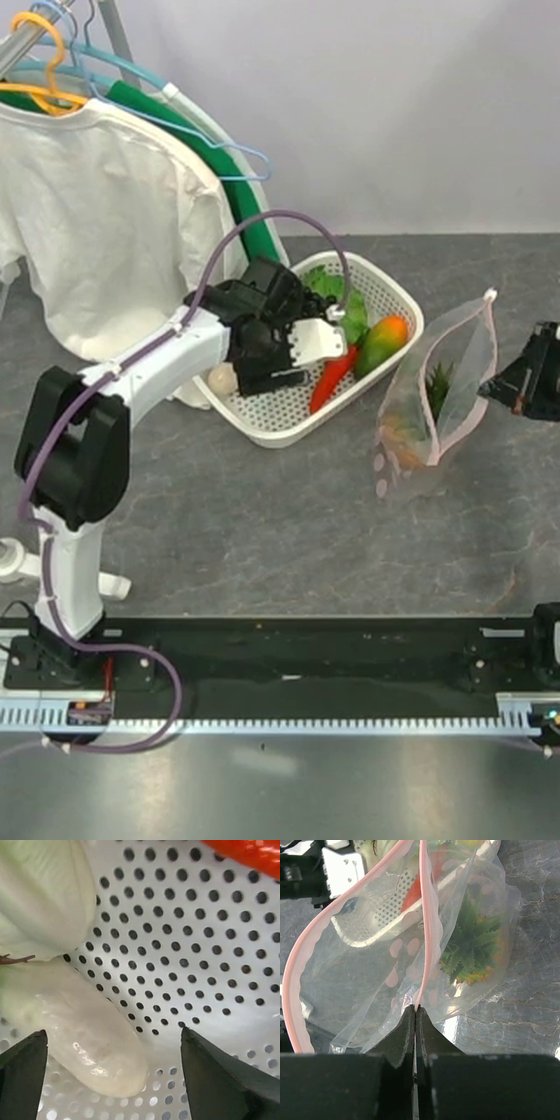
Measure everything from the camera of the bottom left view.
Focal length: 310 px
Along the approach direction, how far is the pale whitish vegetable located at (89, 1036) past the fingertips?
1.9 centimetres.
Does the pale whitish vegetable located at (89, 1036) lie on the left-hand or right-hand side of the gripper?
Left.
